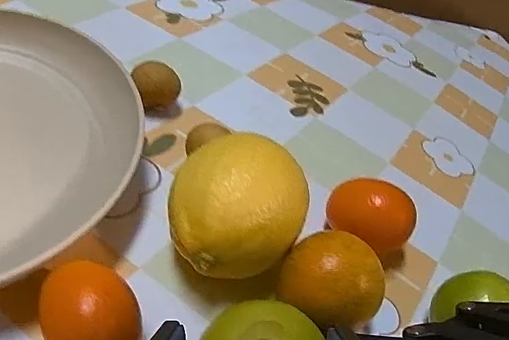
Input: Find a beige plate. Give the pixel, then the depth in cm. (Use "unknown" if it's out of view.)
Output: (3, 222), 20.0 centimeters
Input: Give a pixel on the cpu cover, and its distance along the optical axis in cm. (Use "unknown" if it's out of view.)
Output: unknown
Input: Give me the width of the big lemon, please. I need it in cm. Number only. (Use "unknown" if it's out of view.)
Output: 5.7
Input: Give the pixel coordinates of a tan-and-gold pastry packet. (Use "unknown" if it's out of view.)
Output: unknown
